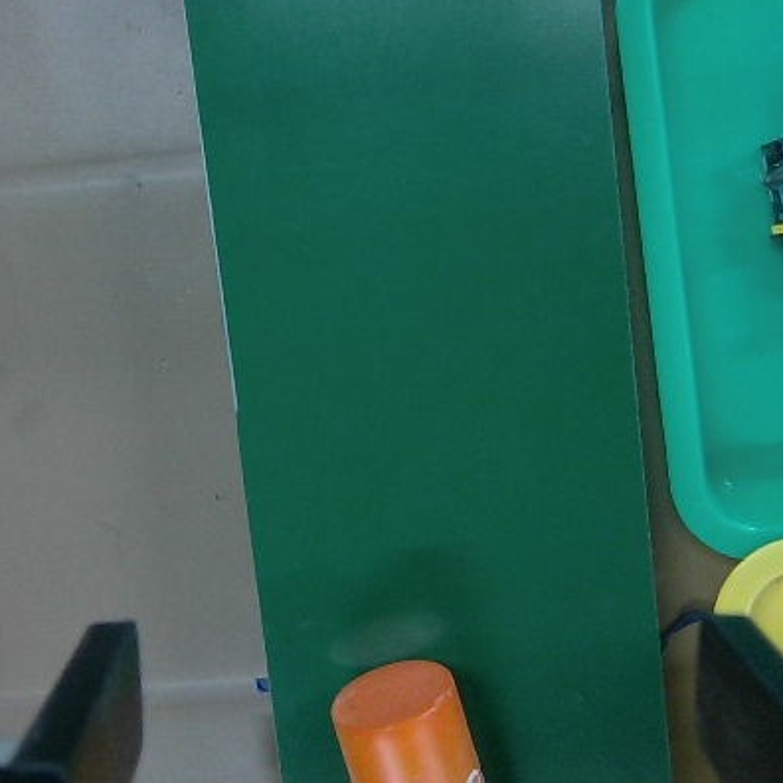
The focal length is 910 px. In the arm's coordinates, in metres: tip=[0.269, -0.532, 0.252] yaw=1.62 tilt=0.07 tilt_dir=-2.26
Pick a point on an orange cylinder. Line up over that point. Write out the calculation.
Orange cylinder: pixel (402, 724)
Spot straight below the gripper: (406, 444)
Error right in the image ~ -0.003 m
Error up in the image ~ -0.093 m
Image right, in the arm's axes = (cos(yaw), sin(yaw)) = (cos(1.62), sin(1.62)) = (-0.049, 0.999)
Image up, in the arm's axes = (-sin(yaw), cos(yaw)) = (-0.999, -0.049)
Move = error right * image right + error up * image up = -0.003 * (-0.049, 0.999) + (-0.093) * (-0.999, -0.049) = (0.093, 0.002) m
Target = tip + move = (0.269, -0.532) + (0.093, 0.002) = (0.362, -0.530) m
Distance to move = sqrt(0.093**2 + 0.002**2) = 0.093 m
Lined up before moving (within 0.02 m)? 0.093 >= 0.02, so no
